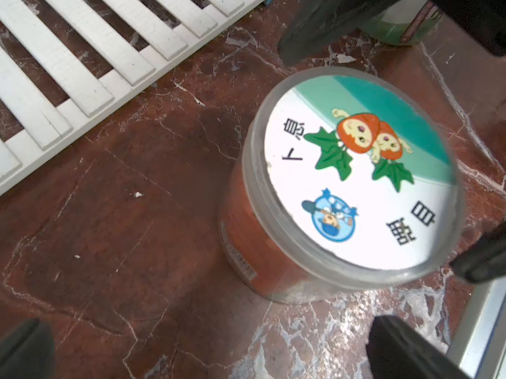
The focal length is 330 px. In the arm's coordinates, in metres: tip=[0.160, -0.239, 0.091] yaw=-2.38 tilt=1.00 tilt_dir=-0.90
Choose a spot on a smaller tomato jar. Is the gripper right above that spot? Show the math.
Smaller tomato jar: at (341, 215)
Spot straight below the gripper: (187, 341)
Error right in the picture ≈ 0.044 m
Error up in the picture ≈ 0.034 m
Picture right, in the arm's axes = (cos(yaw), sin(yaw)) = (cos(-2.38), sin(-2.38)) = (-0.724, -0.690)
Picture up, in the arm's axes = (-sin(yaw), cos(yaw)) = (0.690, -0.724)
Move = error right × picture right + error up × picture up = 0.044 × (-0.724, -0.690) + 0.034 × (0.690, -0.724) = (-0.008, -0.055) m
New position = tip + move = (0.160, -0.239) + (-0.008, -0.055) = (0.152, -0.294) m
Length of the move = √((-0.008)² + (-0.055)²) = 0.056 m
Lined up (within 0.02 m)? 0.056 ≥ 0.02, so no
